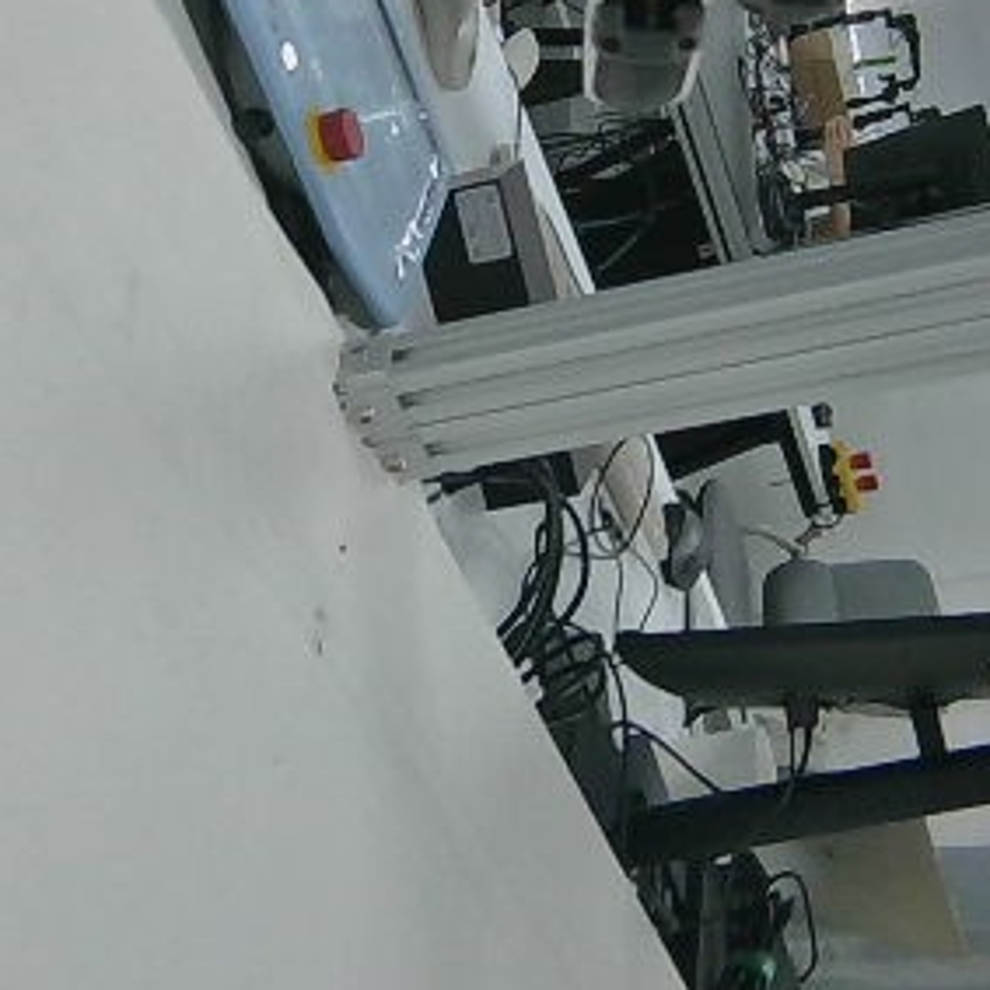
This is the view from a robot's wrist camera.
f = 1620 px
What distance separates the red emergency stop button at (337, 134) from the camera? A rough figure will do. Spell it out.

Thirty-four inches

